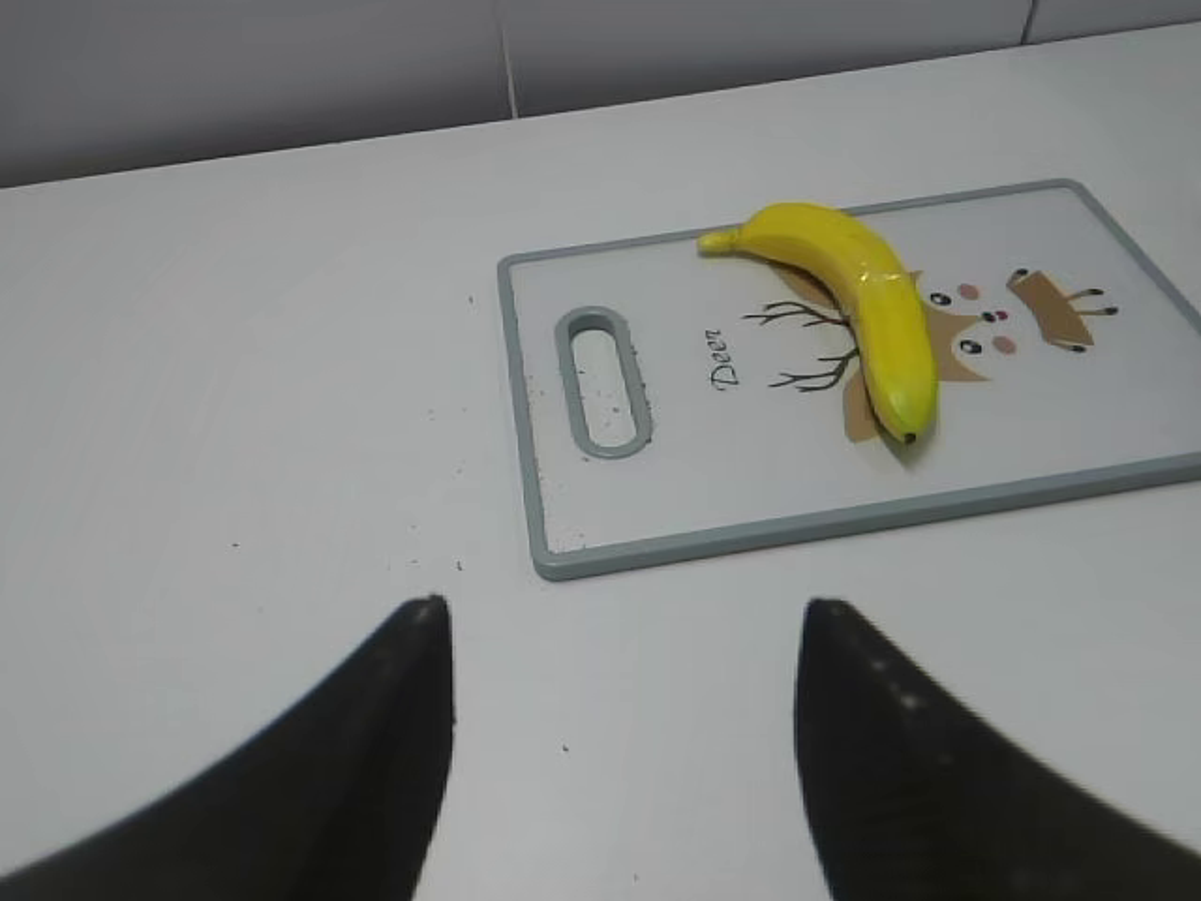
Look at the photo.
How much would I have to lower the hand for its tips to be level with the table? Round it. About 25 cm
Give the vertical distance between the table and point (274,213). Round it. About 0 cm
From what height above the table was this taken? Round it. About 36 cm
